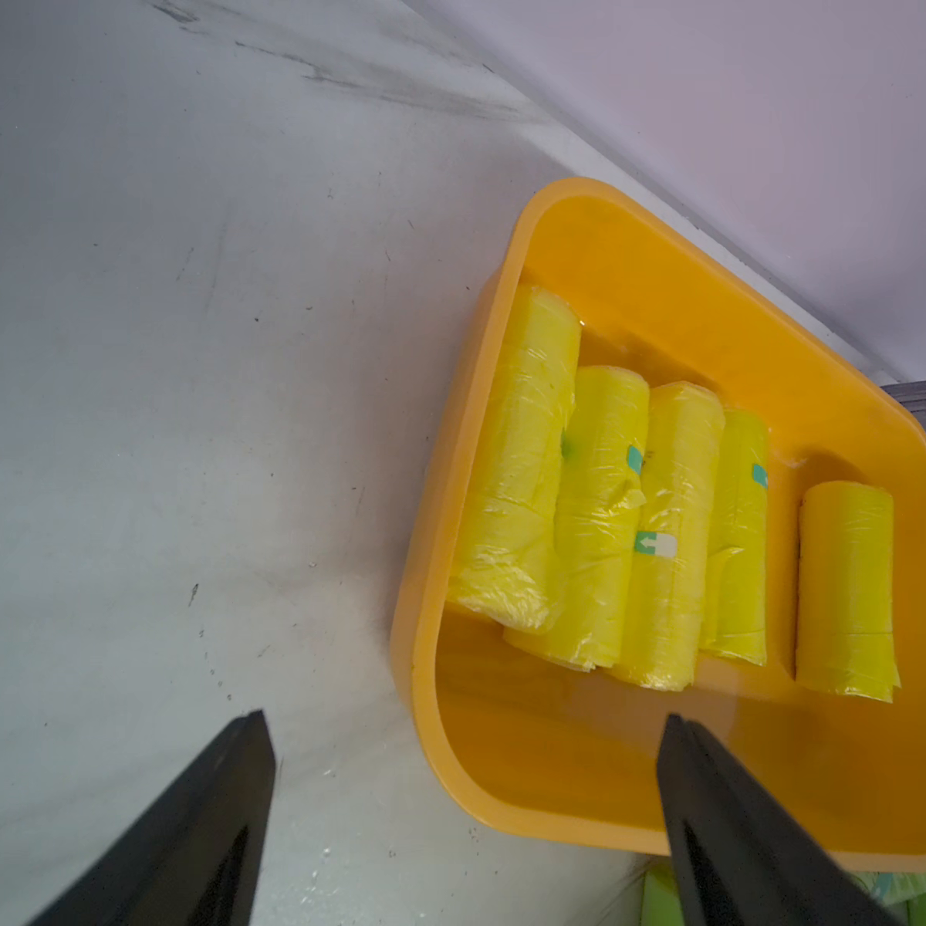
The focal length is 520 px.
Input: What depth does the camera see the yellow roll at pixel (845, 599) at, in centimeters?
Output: Roughly 32.6 cm
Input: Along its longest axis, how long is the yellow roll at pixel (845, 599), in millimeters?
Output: Roughly 126 mm
